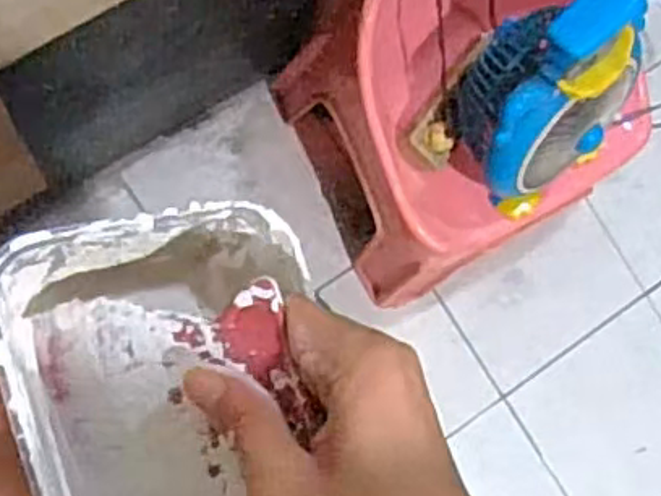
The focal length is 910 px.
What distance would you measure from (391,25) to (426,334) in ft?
1.603

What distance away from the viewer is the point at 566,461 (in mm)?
1343

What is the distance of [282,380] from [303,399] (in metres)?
0.010

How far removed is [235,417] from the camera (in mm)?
301

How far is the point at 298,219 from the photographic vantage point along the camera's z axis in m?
1.378

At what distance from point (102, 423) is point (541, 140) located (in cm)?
72.7

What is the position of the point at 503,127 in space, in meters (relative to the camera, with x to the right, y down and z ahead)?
(0.182, -0.124, 0.969)

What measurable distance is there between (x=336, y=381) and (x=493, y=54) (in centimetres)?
76.2

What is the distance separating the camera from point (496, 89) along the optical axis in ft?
3.196

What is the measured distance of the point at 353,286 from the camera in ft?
4.445

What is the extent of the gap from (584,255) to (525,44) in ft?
1.696

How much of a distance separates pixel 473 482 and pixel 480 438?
7.0 centimetres

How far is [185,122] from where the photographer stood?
1329 mm

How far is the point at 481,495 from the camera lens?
132.8 cm

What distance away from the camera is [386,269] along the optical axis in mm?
1214

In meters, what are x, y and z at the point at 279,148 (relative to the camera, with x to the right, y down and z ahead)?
(-0.072, -0.140, 1.350)

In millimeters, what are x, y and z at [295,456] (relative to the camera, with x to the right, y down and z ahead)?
(-11, 66, 284)

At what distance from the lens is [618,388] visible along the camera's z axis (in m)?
1.375
